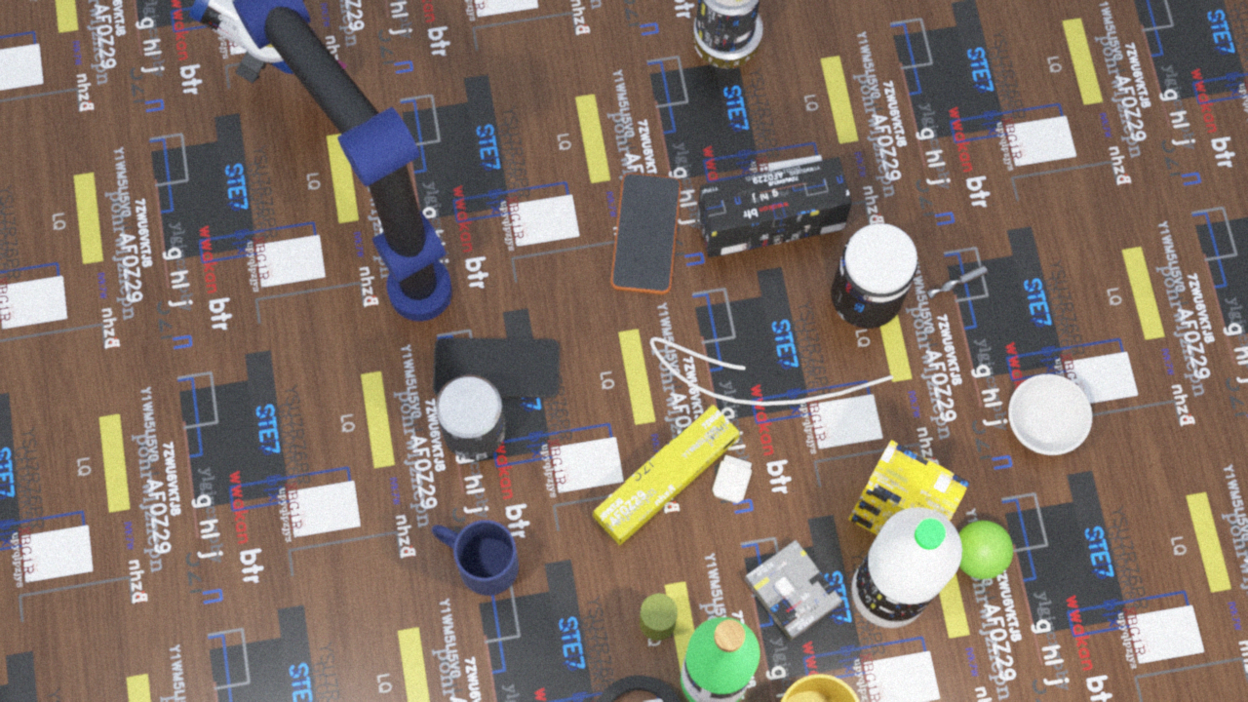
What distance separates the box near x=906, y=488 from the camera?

2.27m

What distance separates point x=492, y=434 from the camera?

2.36m

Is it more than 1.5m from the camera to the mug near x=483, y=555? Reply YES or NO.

YES

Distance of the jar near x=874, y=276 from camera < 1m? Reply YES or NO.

NO

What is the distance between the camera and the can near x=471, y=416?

2.34m

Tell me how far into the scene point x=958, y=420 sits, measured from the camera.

2.46m

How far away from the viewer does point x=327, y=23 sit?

2.60m

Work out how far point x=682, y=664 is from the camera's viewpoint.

2.37m

